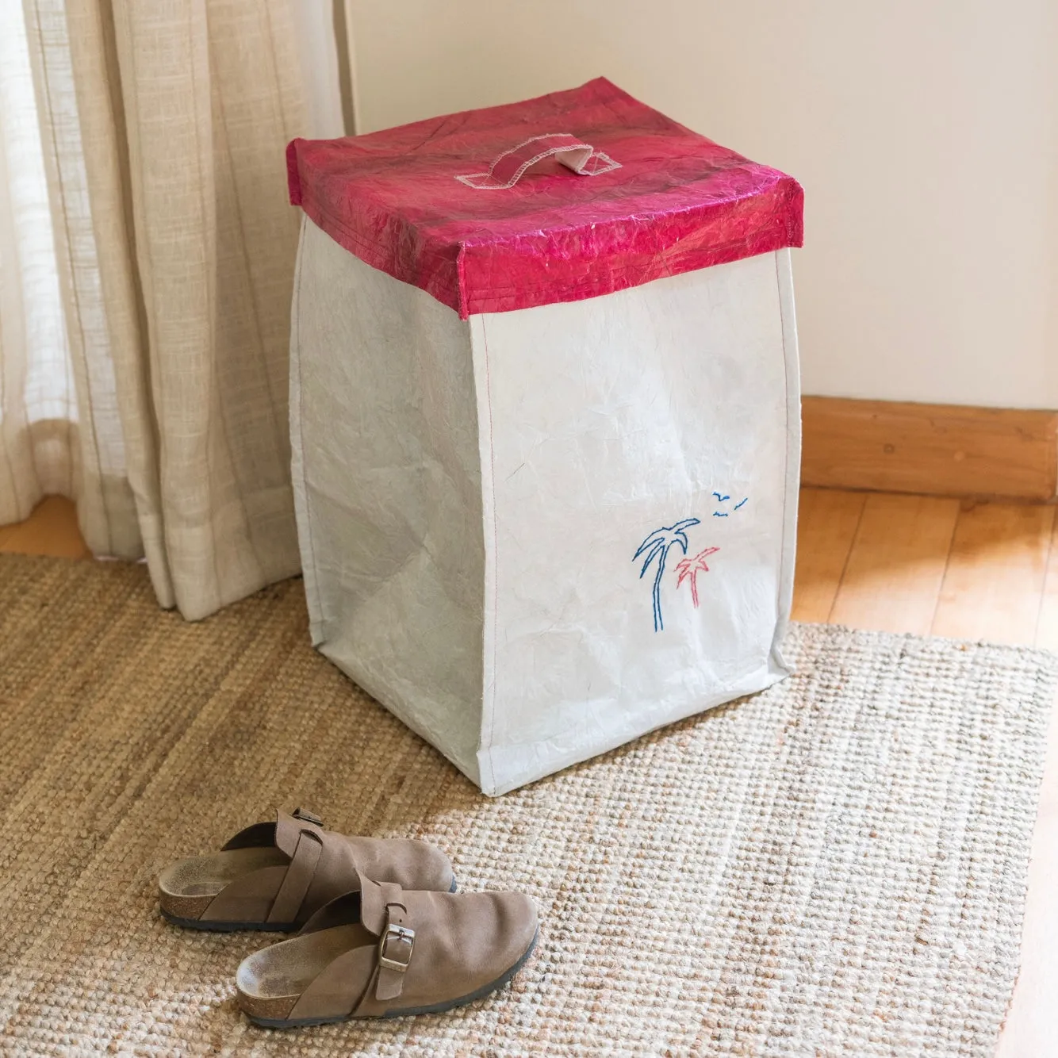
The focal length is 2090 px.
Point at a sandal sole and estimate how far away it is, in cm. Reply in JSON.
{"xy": [241, 925], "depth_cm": 172.1}
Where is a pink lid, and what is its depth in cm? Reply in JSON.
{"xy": [541, 200], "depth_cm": 177.6}
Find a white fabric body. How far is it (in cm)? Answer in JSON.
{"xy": [545, 503], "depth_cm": 176.6}
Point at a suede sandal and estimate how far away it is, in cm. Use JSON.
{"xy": [389, 956], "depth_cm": 162.9}
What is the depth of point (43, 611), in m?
2.141
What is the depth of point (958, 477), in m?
2.280
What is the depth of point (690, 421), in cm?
182.9
